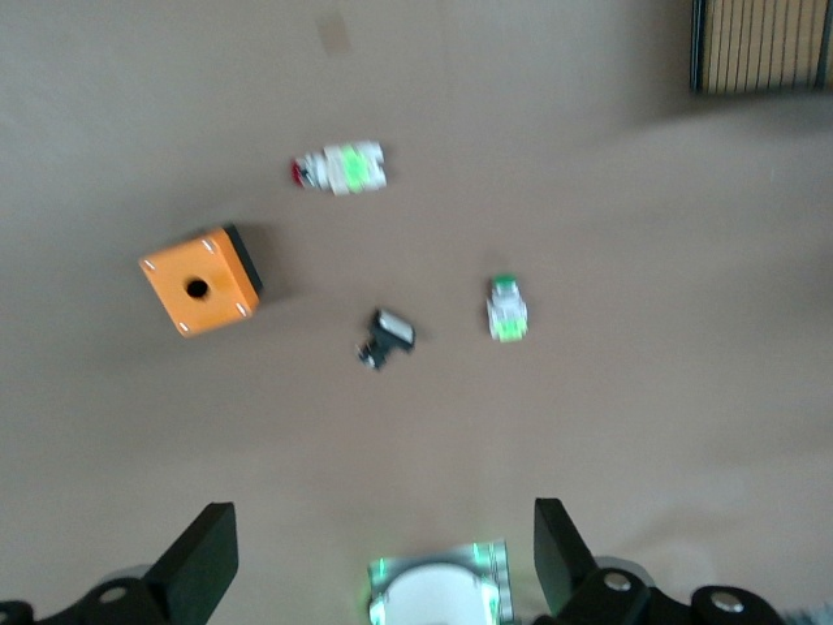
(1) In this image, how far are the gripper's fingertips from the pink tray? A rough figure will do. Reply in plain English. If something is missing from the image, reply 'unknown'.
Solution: unknown
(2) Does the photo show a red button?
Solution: Yes.
